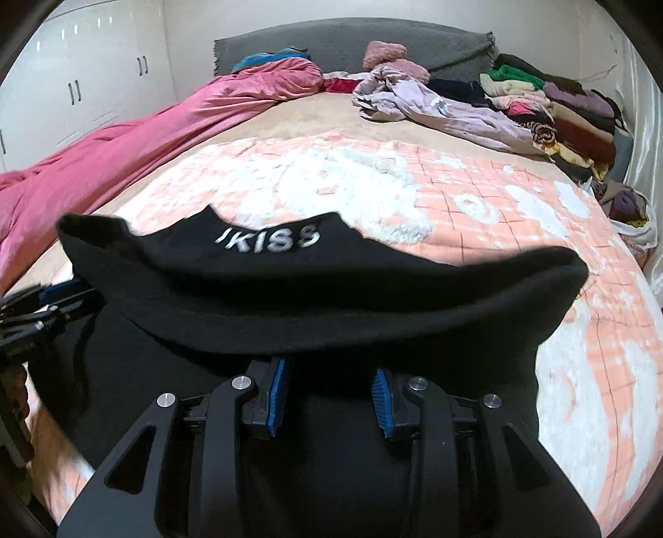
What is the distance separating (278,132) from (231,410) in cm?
64.4

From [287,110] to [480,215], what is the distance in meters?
0.856

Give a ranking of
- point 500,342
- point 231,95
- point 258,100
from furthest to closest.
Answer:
point 258,100 → point 231,95 → point 500,342

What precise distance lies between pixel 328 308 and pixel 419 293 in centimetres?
5.6

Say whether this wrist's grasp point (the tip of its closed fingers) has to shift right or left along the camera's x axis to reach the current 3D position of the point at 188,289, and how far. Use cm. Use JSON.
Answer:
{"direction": "left", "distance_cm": 10.7}

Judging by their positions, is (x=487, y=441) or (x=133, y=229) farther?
(x=133, y=229)

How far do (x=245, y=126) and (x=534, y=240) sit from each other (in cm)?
81.1

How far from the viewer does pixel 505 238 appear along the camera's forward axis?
227 mm

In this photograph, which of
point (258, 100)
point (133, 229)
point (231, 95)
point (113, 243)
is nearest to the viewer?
point (113, 243)

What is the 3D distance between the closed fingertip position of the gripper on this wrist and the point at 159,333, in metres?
0.112

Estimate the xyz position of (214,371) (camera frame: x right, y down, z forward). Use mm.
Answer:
(-66, 57, 126)

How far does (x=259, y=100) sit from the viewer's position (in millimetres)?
848

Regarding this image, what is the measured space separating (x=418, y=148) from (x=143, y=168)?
25.95 inches

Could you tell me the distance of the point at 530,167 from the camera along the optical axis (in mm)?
407

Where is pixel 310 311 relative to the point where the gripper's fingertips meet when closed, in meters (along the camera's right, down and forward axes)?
(-0.013, -0.011, 0.029)

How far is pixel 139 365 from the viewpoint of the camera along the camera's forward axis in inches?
4.68

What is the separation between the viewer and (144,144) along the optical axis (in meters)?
0.475

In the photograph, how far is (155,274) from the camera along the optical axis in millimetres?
172

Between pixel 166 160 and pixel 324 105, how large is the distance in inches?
24.63

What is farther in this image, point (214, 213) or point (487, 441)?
point (214, 213)

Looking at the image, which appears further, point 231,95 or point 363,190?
point 231,95

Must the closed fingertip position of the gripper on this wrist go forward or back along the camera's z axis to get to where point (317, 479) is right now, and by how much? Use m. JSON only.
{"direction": "back", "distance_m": 0.044}

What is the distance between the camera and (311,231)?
0.213 metres

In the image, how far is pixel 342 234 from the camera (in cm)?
21.1

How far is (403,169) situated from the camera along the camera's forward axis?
341 mm

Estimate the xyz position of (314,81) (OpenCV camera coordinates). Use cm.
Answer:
(-8.6, -109.9, 116.3)

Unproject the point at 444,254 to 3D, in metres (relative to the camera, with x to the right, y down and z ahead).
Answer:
(0.102, -0.016, 0.209)
